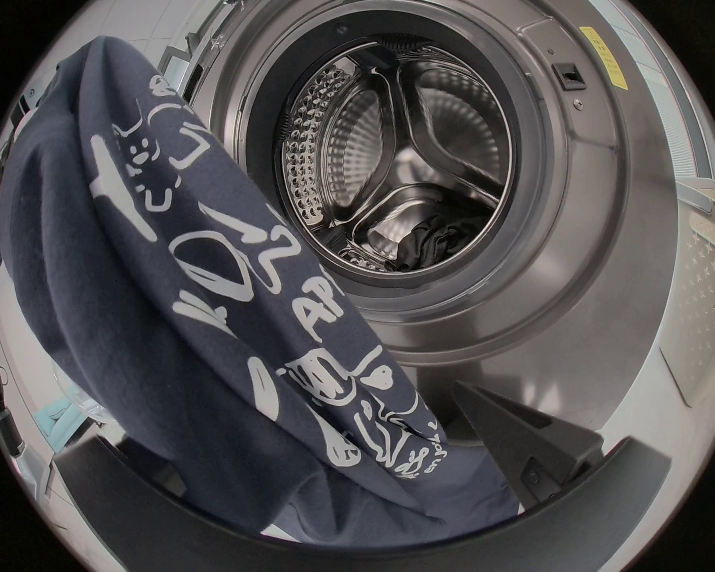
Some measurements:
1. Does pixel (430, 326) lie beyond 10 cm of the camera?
Yep.
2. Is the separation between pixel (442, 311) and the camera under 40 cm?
Yep.
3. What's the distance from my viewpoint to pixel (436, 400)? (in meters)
Roughly 0.240 m.
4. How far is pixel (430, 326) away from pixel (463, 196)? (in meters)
Roughly 0.314 m.
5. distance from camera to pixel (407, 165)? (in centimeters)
Roughly 36.7 cm.
